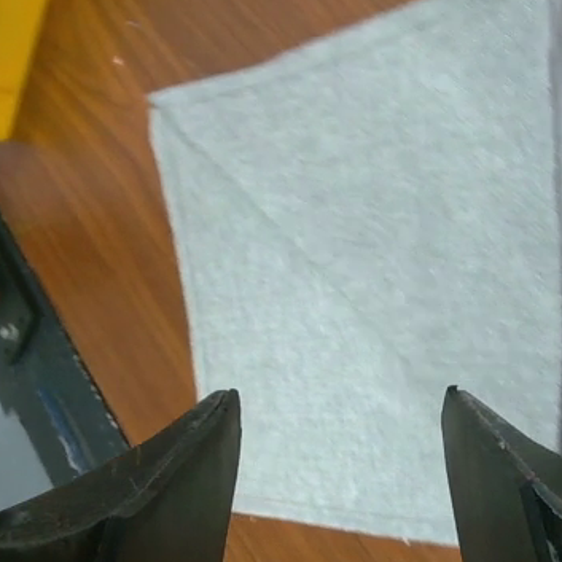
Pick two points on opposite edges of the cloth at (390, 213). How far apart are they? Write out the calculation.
Real span ≈ 25.2 cm
Endpoints: (356, 25), (451, 544)
Span in the image = sqrt((451 - 356)^2 + (544 - 25)^2) = 528 px
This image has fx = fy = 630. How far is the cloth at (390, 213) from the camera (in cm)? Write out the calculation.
Distance = focal length * real span / span in the image = 630 * 25.2 / 528 = 30.1 cm
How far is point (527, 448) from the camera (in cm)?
10.4
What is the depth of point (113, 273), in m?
0.45
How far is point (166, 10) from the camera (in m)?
0.38
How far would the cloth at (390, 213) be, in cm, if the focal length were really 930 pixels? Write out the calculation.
Distance = focal length * real span / span in the image = 930 * 25.2 / 528 = 44.4 cm
